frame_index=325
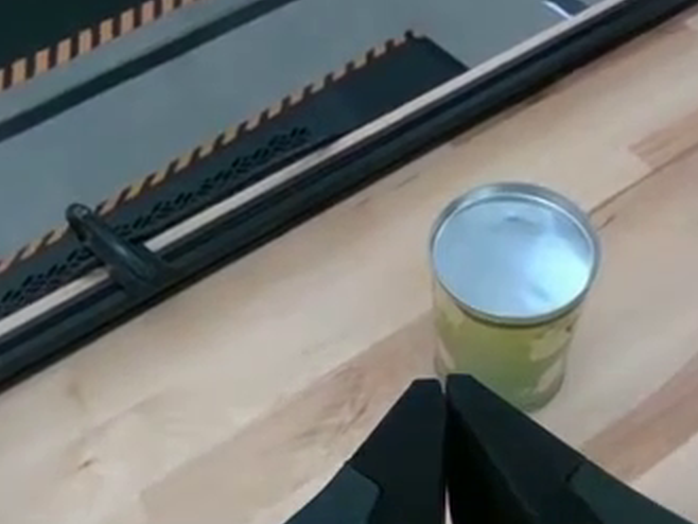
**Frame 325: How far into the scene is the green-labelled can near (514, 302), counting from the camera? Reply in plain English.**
The camera is separated from the green-labelled can near (514, 302) by 26.2 centimetres.

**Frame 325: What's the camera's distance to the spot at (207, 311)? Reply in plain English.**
The image puts the spot at (207, 311) at a depth of 39.3 centimetres.

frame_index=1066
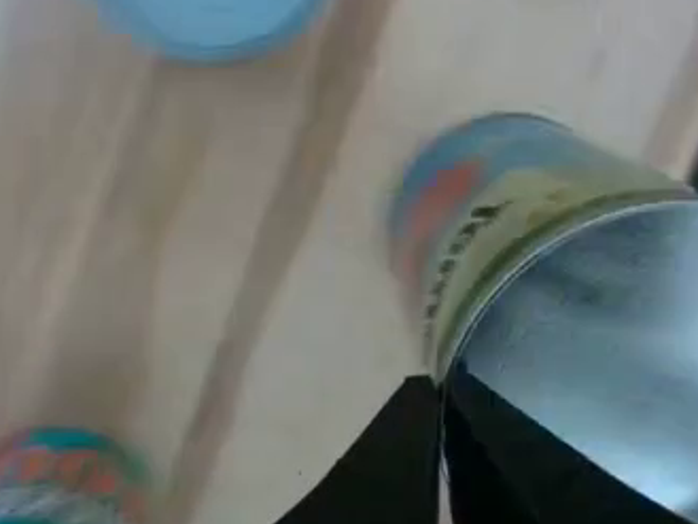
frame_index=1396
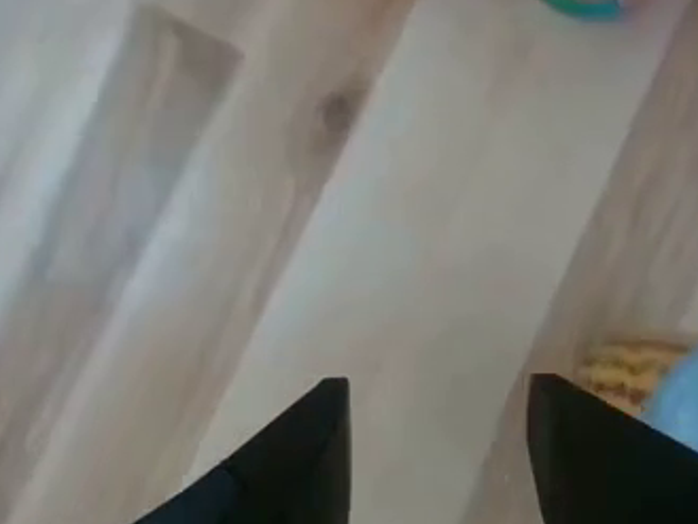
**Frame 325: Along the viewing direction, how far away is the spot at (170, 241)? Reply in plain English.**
The distance between the lens and the spot at (170, 241) is 40.8 centimetres.

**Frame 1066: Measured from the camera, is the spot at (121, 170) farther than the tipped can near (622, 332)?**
Yes.

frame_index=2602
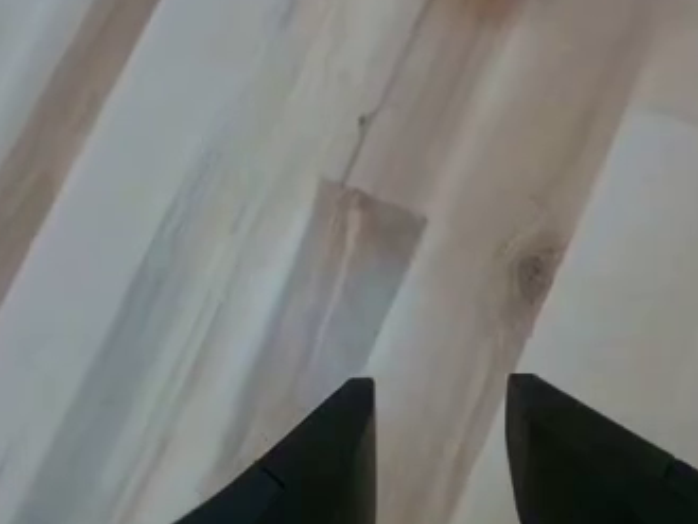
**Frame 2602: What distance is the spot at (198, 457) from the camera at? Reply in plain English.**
Measured from the camera, the spot at (198, 457) is 22.3 centimetres away.

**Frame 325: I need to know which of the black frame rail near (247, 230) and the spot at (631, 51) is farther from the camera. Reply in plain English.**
Seen from the camera, of the black frame rail near (247, 230) and the spot at (631, 51) the further one is the spot at (631, 51).

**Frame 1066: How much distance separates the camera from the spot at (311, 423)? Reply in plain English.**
From where the picture was taken, the spot at (311, 423) is about 24.7 centimetres away.

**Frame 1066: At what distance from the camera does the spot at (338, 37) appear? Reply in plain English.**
In camera coordinates, the spot at (338, 37) has a depth of 21.7 centimetres.

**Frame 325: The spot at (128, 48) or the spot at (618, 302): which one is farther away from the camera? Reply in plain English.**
When the spot at (128, 48) and the spot at (618, 302) are compared by camera distance, the farther is the spot at (128, 48).

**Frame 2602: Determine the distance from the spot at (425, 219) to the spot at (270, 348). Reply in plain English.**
The actual distance between the spot at (425, 219) and the spot at (270, 348) is close to 6.6 centimetres.

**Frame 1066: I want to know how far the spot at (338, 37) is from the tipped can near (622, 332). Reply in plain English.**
The spot at (338, 37) and the tipped can near (622, 332) sit about 13.4 centimetres from each other.

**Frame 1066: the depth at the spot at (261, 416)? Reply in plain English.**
The z-distance from the camera to the spot at (261, 416) is 24.3 centimetres.

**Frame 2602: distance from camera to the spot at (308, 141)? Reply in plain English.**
In camera coordinates, the spot at (308, 141) has a depth of 24.2 centimetres.

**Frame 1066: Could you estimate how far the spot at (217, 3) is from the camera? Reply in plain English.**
The z-distance from the camera to the spot at (217, 3) is 16.5 centimetres.

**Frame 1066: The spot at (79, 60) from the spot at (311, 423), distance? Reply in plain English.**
The Euclidean distance from the spot at (79, 60) to the spot at (311, 423) measures 14.0 centimetres.

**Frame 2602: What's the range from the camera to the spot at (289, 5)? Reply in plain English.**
The spot at (289, 5) lies at roughly 25.6 centimetres from the camera.

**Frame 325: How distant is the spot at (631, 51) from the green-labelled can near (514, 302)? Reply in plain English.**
The estimated distance from the spot at (631, 51) to the green-labelled can near (514, 302) is 29.9 centimetres.

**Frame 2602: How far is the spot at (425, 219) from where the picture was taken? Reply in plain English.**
As far as I can tell, the spot at (425, 219) is 22.5 centimetres from the camera.

